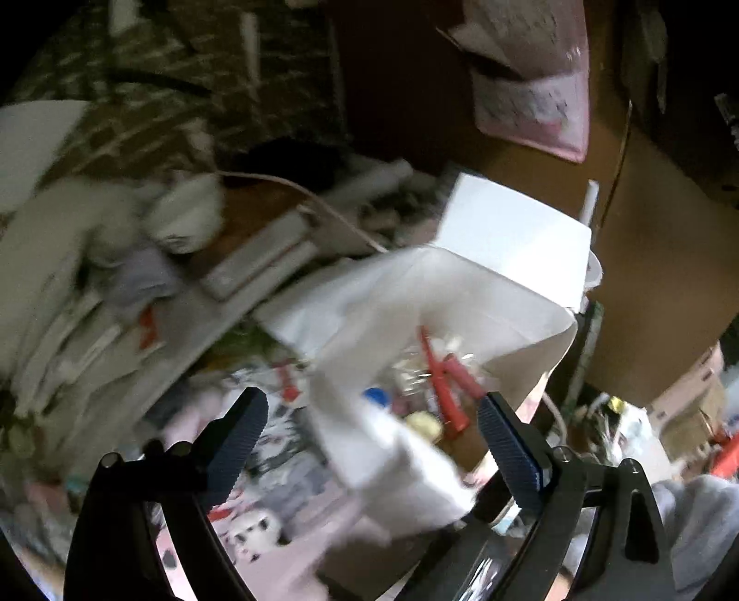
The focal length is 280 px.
**Question:** Which sits closer to the camera, the spot at pixel (320, 225) or the spot at pixel (487, 276), in this frame? Answer in a sentence.
**Answer:** Comparing the spot at pixel (320, 225) with the spot at pixel (487, 276), the nearer to the camera is the spot at pixel (487, 276).

**Question:** From where this photo was taken, how far away is the spot at pixel (526, 311)? Answer in a sentence.
**Answer:** The spot at pixel (526, 311) appears at a camera distance of 0.225m.

**Question:** What's the camera depth reading for the spot at pixel (241, 490)? Answer in a sentence.
**Answer:** The spot at pixel (241, 490) sits 0.228m from the camera.

**Question:** How far into the scene is the spot at pixel (356, 408), counting from the camera? Answer in a sentence.
**Answer:** The range from the camera to the spot at pixel (356, 408) is 0.175m.

**Question:** Which is the closer of the two, the spot at pixel (385, 125) or the spot at pixel (428, 213)? Answer in a sentence.
**Answer:** Looking at the spot at pixel (385, 125) and the spot at pixel (428, 213), the camera sits closer to the spot at pixel (428, 213).

**Question:** Can you measure the spot at pixel (241, 490) to the spot at pixel (487, 276)? Answer in a sentence.
**Answer:** In the real scene, the spot at pixel (241, 490) and the spot at pixel (487, 276) are separated by 0.314m, point to point.

